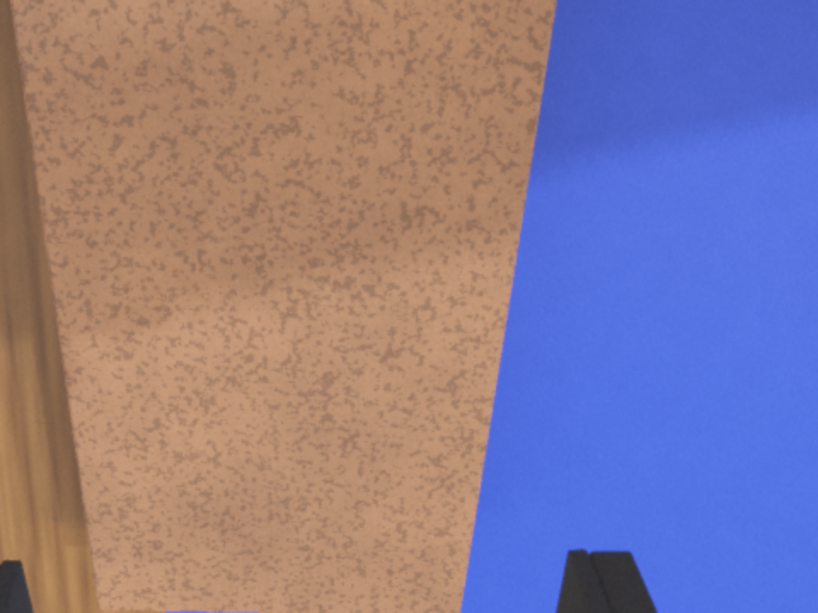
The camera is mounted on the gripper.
> For the TCP to reach pixel (767, 84), what translation is needed in the TCP frame (metres)?
0.114 meters to the right, 0.018 meters up and 0.138 meters forward to get there.
> How far ahead of the fingertips is the box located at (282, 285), measured along the gripper's pointing direction (metres)?
Roughly 0.109 meters ahead of the tips.
> Do you need to move left to be aligned with pixel (220, 406)?
Yes
> find the forward offset of pixel (220, 406) from the fingertips along the gripper's axis
In metres, please.
About 0.109 meters.
> Is the box on the gripper's line, within 0.009 meters?
No
